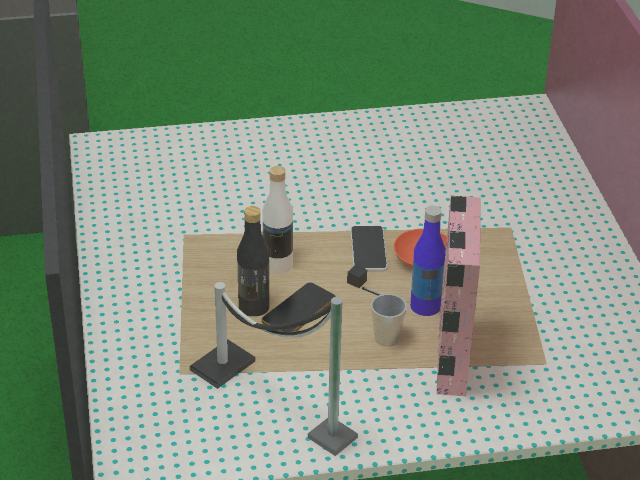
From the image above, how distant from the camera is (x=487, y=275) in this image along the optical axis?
285.7 centimetres

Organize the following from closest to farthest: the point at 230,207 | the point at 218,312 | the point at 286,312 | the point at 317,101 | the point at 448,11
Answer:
the point at 218,312, the point at 286,312, the point at 230,207, the point at 317,101, the point at 448,11

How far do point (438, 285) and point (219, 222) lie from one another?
1.705ft

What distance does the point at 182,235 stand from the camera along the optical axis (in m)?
2.945

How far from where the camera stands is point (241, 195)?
120.33 inches

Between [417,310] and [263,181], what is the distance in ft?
1.732

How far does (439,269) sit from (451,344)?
0.221 m

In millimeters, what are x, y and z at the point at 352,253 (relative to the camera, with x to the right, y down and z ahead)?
(65, 27, 2895)

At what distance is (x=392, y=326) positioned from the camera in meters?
2.649

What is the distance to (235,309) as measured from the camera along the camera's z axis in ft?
8.254

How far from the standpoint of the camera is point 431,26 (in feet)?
16.367

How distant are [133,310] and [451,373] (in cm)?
63.4

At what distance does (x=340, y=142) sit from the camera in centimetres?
321.8

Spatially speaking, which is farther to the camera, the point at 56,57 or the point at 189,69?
the point at 189,69

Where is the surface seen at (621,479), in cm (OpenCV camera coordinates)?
(65.5, 52.1, 313.0)

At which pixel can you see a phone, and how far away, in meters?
[369, 247], 2.909 meters

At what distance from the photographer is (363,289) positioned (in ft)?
9.232

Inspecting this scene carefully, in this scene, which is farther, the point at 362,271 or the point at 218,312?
the point at 362,271
